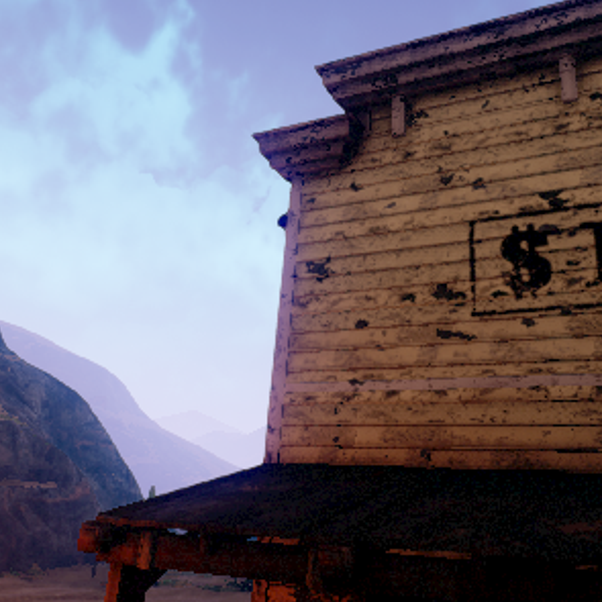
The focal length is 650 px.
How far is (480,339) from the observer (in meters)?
6.28

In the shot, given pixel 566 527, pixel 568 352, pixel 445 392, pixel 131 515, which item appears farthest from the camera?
pixel 445 392

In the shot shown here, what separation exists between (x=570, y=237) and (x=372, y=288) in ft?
6.90

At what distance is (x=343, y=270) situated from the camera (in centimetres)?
728

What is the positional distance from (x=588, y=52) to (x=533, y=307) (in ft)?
9.14

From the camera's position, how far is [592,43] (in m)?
6.40

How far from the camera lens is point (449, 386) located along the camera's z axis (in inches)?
248

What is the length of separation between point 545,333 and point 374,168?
2.78 m

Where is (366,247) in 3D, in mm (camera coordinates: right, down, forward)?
(749, -610, 7223)

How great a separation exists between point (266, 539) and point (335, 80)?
520 centimetres

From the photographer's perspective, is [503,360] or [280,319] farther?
[280,319]

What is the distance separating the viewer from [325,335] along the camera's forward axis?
718 cm

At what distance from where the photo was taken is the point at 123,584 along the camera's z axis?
5325 mm

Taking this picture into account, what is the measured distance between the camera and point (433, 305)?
664 centimetres

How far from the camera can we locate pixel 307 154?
7776 mm

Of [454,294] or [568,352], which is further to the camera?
[454,294]

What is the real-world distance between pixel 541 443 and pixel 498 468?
17.4 inches

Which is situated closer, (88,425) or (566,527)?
(566,527)

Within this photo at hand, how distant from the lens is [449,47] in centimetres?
704

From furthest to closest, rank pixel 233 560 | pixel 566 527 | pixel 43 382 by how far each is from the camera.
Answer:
pixel 43 382
pixel 233 560
pixel 566 527

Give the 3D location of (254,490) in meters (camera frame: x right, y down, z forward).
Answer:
(-0.36, 1.54, 5.58)

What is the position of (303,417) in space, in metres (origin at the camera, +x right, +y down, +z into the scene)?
(0.05, 1.20, 7.03)

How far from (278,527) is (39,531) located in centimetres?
3378
